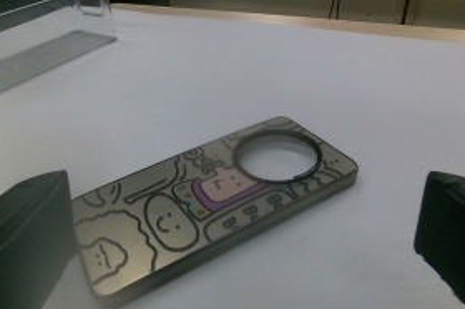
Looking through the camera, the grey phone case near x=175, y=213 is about 20 centimeters away.
